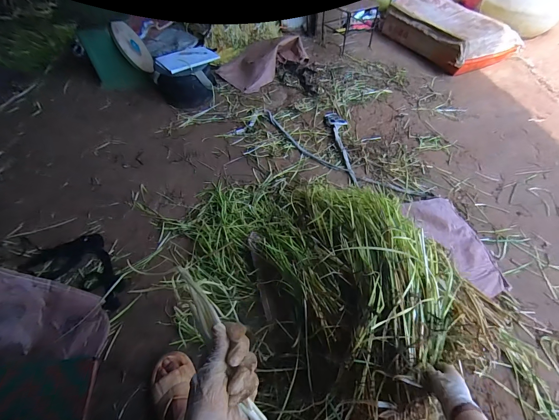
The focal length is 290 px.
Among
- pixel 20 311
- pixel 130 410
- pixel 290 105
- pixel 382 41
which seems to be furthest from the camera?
pixel 382 41

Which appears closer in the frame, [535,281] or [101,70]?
[535,281]

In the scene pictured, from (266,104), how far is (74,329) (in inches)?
45.87

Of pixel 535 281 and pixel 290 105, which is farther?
pixel 290 105

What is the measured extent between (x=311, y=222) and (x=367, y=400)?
1.375 ft

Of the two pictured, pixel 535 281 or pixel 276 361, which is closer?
pixel 276 361

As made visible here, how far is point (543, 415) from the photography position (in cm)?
64.6

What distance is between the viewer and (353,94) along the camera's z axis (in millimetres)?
1442

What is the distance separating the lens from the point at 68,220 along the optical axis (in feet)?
3.352

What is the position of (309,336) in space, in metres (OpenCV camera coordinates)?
(0.065, 0.274, 0.628)

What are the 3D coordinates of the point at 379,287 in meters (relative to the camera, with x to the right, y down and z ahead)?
(0.198, 0.153, 0.573)

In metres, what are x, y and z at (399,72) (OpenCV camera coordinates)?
(0.644, -0.739, 1.553)

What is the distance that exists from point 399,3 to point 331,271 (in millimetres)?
1843

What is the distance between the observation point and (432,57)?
63.12 inches

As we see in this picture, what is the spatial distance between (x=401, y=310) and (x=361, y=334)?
8.6 cm

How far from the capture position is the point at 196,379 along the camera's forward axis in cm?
29.0

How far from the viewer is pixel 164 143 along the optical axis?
49.96 inches

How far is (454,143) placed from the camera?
1.206 meters

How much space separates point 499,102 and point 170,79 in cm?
156.2

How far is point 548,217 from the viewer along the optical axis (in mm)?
967

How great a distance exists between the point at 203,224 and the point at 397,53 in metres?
1.533

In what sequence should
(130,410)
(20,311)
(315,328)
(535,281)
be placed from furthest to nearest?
(535,281) → (20,311) → (130,410) → (315,328)

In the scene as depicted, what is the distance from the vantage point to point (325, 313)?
24.23 inches
